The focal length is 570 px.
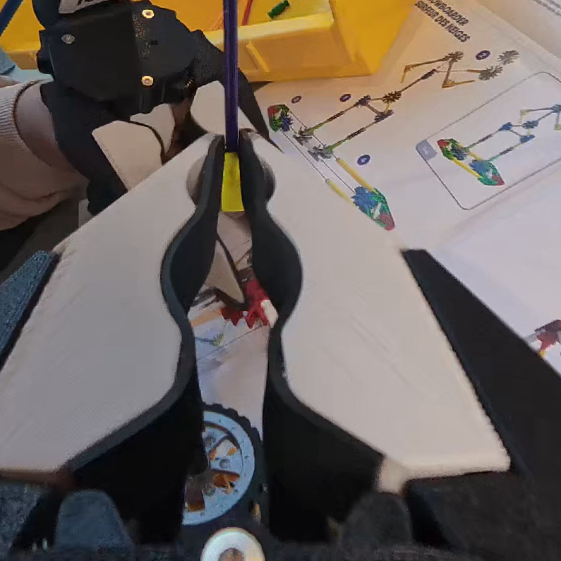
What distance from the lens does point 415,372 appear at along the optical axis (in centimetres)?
7.9

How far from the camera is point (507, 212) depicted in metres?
0.233

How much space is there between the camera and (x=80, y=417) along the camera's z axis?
0.070m

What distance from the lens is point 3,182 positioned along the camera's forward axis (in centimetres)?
35.2

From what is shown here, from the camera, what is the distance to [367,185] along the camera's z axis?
276 millimetres

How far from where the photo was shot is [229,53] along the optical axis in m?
0.128

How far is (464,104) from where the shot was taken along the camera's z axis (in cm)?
27.3
